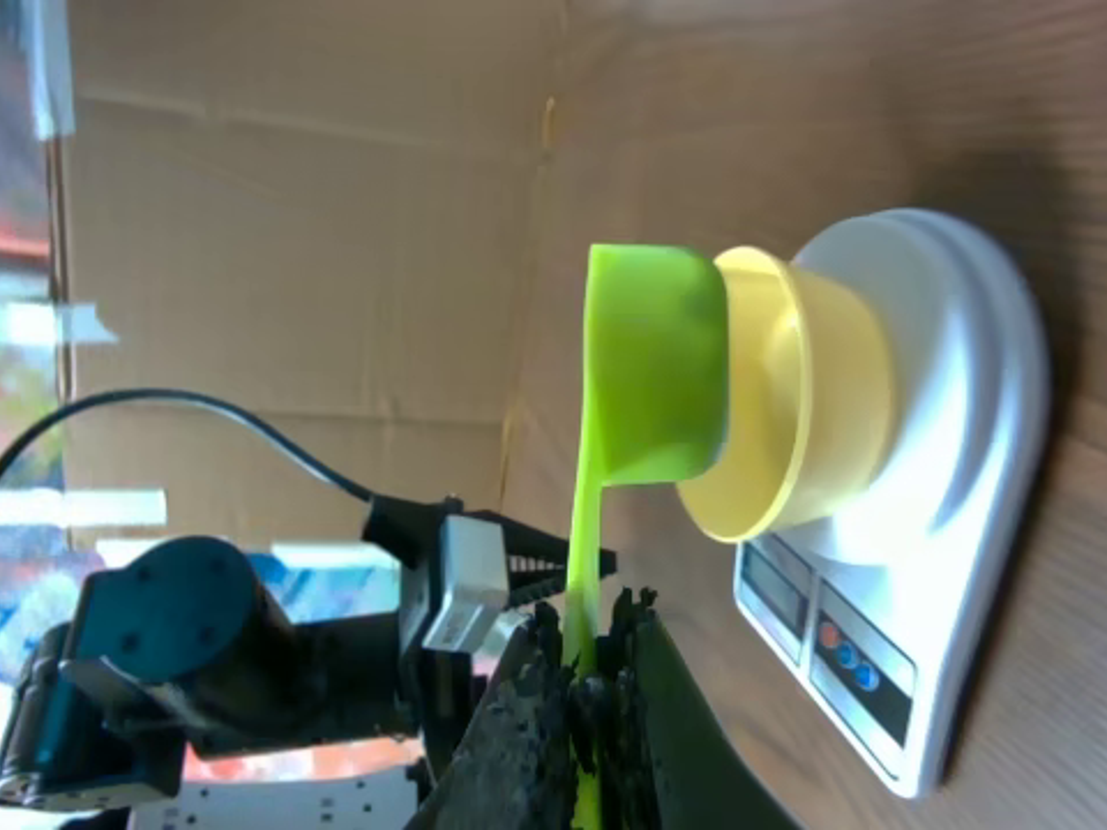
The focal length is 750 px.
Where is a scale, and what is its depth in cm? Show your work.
Pixel: (863, 589)
Edges: (844, 731), (945, 215)
Size in the image = √((945 - 844)² + (731 - 215)²) = 526 px
Actual size ≈ 21.9 cm
Distance = focal length · actual size / size in the image = 750 · 21.9 / 526 = 31.2 cm
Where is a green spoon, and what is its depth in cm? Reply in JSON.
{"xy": [653, 416], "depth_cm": 11.4}
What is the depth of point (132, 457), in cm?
102.2
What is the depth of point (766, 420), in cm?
34.4
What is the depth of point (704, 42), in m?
0.55
